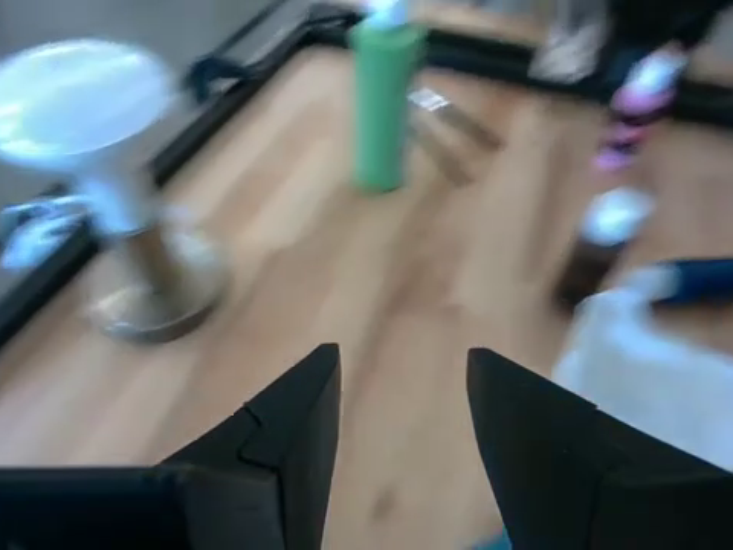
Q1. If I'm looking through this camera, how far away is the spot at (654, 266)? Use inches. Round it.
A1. I'd estimate 14 inches.

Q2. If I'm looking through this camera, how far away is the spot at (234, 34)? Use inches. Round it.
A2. I'd estimate 91 inches.

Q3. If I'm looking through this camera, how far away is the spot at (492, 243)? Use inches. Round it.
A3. I'd estimate 16 inches.

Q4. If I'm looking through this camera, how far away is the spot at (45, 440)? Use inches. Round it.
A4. I'd estimate 12 inches.

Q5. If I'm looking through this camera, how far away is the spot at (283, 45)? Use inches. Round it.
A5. I'd estimate 23 inches.

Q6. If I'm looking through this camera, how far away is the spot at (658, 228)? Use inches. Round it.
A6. I'd estimate 17 inches.

